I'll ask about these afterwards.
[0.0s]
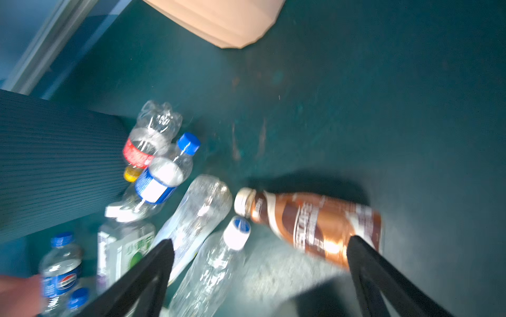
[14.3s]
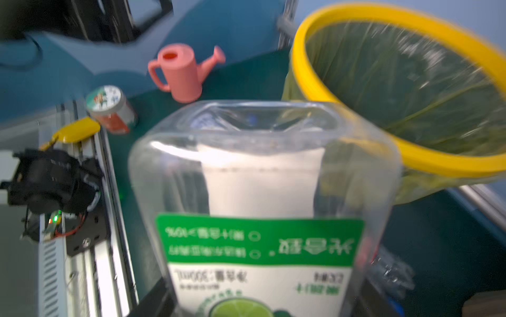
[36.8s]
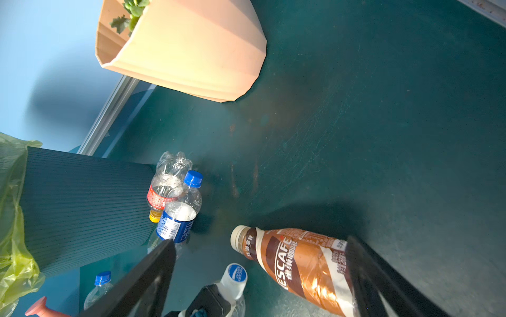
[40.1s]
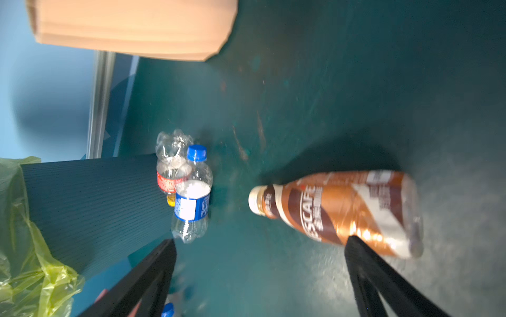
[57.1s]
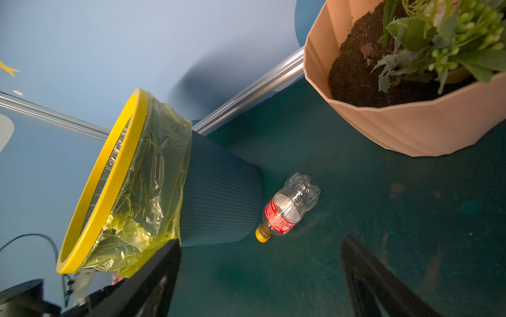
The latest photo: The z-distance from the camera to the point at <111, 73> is 18.7 inches.
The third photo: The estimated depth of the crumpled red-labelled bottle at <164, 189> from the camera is 12.9 inches.
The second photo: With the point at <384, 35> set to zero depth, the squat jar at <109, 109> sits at 4.8 inches.
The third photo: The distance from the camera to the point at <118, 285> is 2.7 inches.
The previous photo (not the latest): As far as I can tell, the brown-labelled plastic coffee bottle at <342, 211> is 5.2 inches from the camera.
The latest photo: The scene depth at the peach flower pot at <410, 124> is 5.9 inches.
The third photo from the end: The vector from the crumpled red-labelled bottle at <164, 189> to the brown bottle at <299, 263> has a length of 10.4 inches.
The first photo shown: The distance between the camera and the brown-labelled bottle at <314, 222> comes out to 6.9 inches.
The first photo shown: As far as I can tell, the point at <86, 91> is 17.5 inches from the camera.
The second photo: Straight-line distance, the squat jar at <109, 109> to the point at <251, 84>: 15.9 inches.
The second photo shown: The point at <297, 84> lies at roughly 7.8 inches from the camera.
